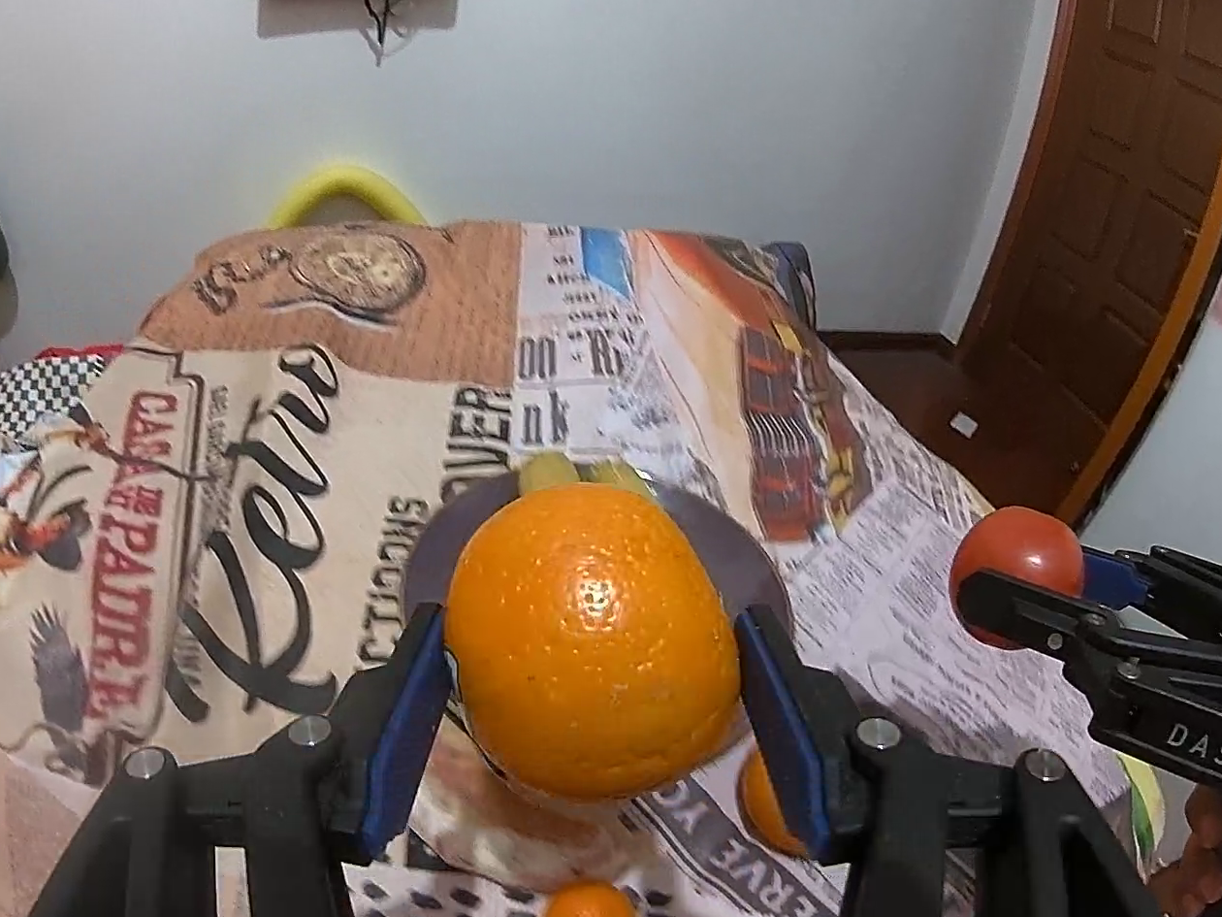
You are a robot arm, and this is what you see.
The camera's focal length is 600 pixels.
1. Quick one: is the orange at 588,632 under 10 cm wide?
Yes
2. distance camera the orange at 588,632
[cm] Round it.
10 cm
